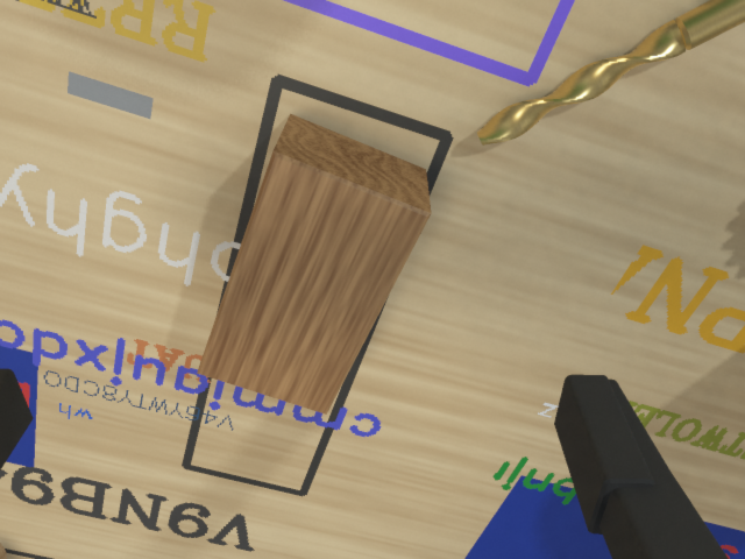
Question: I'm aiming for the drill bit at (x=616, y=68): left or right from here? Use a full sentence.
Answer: Relative to the end effector, the drill bit at (x=616, y=68) falls on the right.

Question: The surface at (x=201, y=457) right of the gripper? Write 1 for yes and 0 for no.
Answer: 0

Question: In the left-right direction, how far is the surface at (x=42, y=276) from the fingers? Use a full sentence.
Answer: Centering the tool tip on the surface at (x=42, y=276) calls for a sideways translation of 9.2 cm to the left.

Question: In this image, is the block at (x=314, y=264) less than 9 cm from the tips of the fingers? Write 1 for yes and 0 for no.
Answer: 1

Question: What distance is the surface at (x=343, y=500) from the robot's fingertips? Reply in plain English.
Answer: Straight-line range from the fingertips to the surface at (x=343, y=500): 15.0 cm.

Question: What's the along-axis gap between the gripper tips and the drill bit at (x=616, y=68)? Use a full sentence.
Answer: Along the tool axis, the drill bit at (x=616, y=68) sits beyond the tool tip by 7.0 cm.

